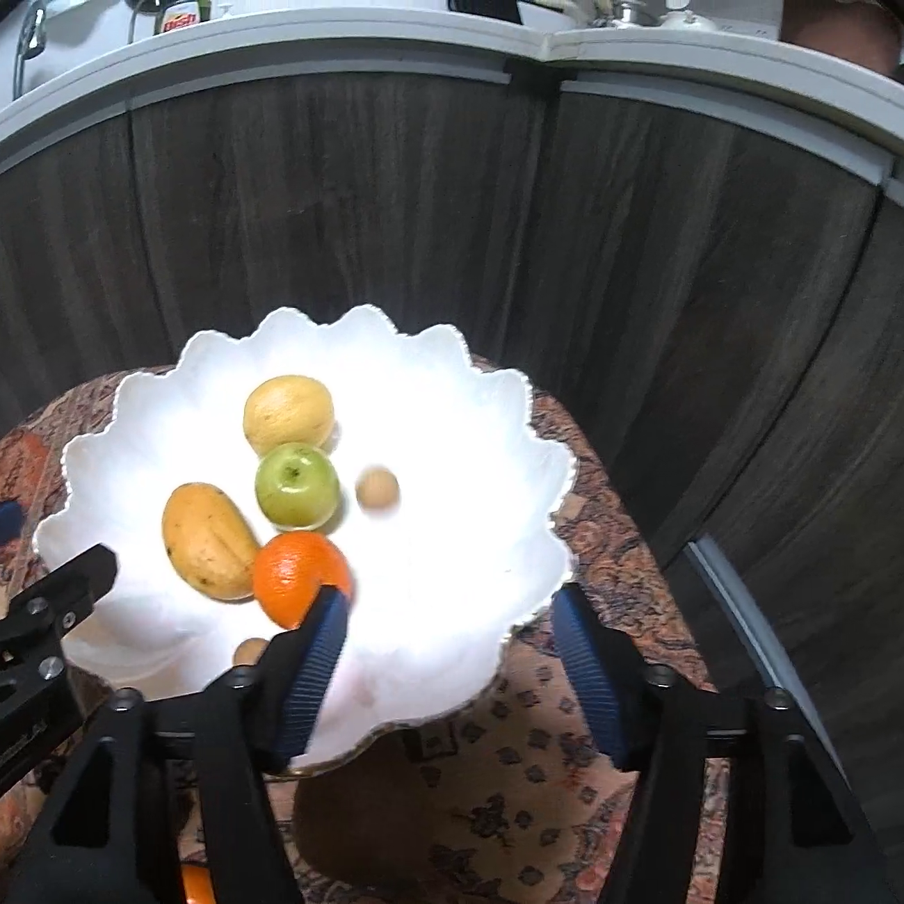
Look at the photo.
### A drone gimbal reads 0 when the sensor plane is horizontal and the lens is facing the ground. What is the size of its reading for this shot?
~45 degrees

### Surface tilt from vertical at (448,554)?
~72 degrees

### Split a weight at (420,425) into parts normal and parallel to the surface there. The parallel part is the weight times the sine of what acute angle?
~39 degrees

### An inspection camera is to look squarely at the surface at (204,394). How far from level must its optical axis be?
~45 degrees

